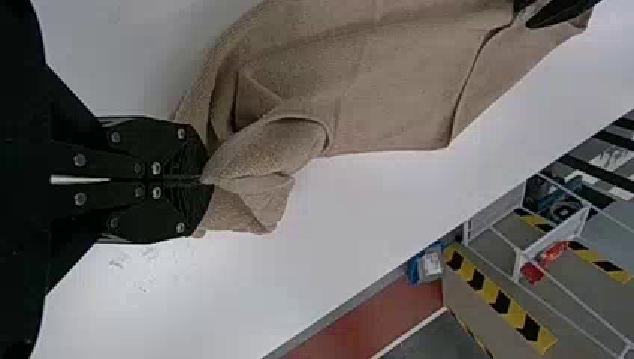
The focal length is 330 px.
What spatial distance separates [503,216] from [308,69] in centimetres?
244.4

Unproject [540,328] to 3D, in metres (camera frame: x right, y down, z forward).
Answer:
(1.231, 0.846, 1.810)

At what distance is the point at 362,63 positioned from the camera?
347mm

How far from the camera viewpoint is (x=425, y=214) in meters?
0.558

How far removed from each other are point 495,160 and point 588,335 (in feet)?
5.646

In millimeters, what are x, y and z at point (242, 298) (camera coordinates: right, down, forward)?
(-112, 170, 458)

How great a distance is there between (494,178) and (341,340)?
6.882 ft

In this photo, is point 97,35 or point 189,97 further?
point 189,97

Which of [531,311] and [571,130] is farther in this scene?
[531,311]

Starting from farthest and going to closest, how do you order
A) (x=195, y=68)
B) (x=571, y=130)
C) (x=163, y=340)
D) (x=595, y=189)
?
(x=595, y=189) > (x=571, y=130) > (x=163, y=340) > (x=195, y=68)

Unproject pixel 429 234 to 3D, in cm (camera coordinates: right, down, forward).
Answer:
(19.8, 10.3, 59.5)

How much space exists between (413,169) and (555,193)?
8.282 ft

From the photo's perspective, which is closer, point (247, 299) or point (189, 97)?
point (189, 97)

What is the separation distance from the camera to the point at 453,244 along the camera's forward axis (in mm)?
2340

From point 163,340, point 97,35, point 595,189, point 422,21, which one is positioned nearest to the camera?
point 97,35

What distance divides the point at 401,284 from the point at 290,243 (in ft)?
6.844

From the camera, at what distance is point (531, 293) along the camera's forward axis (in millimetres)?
1875

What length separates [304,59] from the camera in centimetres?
32.2

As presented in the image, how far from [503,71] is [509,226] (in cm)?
220.2

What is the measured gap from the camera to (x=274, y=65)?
0.314m

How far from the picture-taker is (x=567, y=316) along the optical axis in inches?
71.28

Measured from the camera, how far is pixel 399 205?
1.687ft

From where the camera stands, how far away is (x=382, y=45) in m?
0.347
